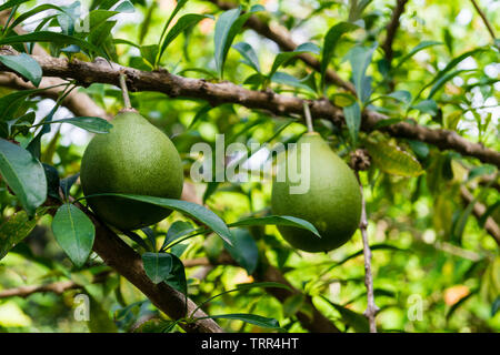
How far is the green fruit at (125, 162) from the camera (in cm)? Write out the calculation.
Edges: (131, 109), (131, 229)
Real span ≈ 13.1 cm
Span in pixels = 229 - 109 = 120 px
Focal length ≈ 1180 px
Depth = focal length * real span / span in pixels = 1180 * 13.1 / 120 = 128.8 cm
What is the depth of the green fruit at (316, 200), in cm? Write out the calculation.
Edges: (316, 132), (316, 252)
Real span ≈ 14.6 cm
Span in pixels = 252 - 132 = 120 px
Depth = focal length * real span / span in pixels = 1180 * 14.6 / 120 = 143.6 cm
